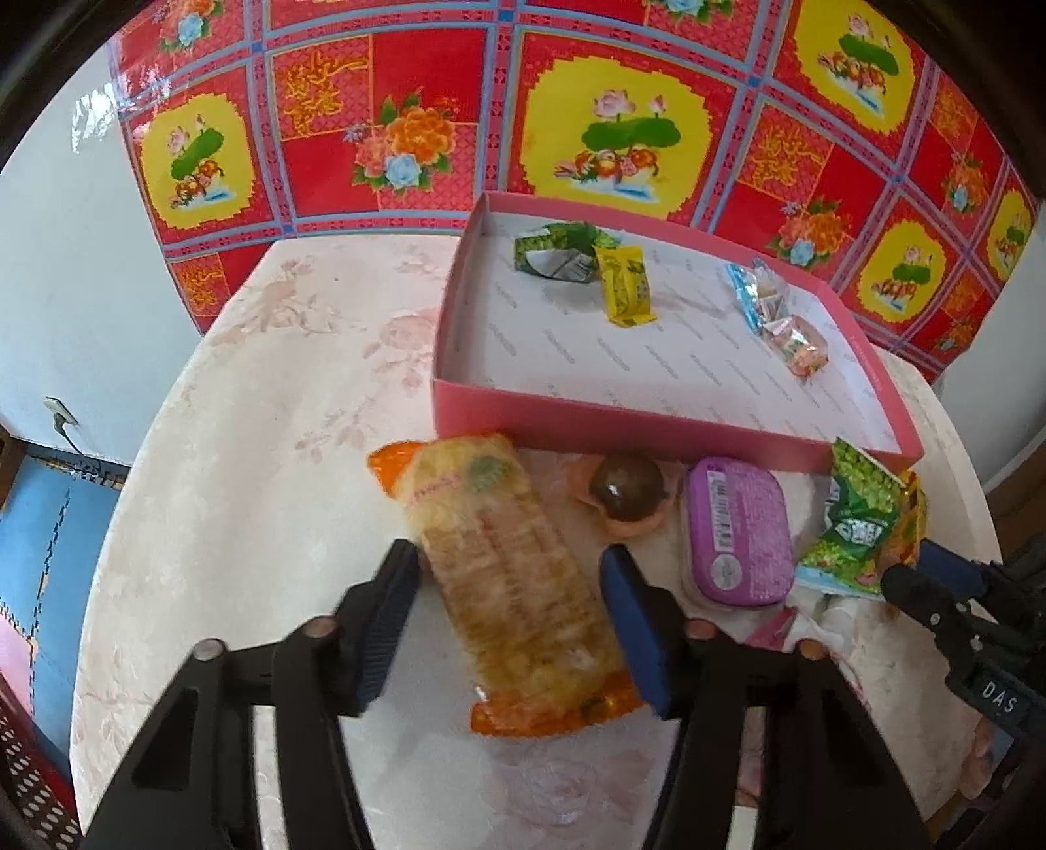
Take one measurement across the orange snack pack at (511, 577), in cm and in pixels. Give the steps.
Physical span ≈ 3.8 cm
Edges: (444, 604), (571, 555)
Span in pixels = √((571 - 444)² + (604 - 555)²) = 136 px
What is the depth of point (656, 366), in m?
0.183
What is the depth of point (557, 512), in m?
0.136
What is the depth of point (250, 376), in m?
0.157
